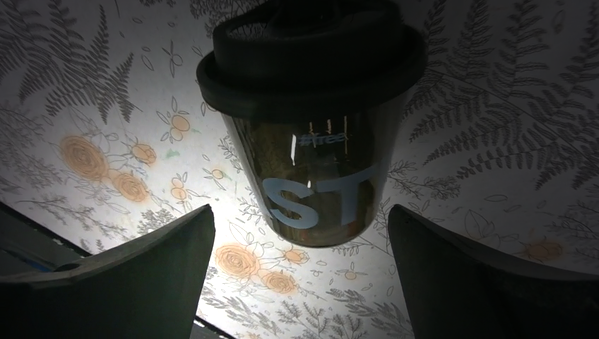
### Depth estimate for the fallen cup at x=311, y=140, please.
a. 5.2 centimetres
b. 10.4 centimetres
b.

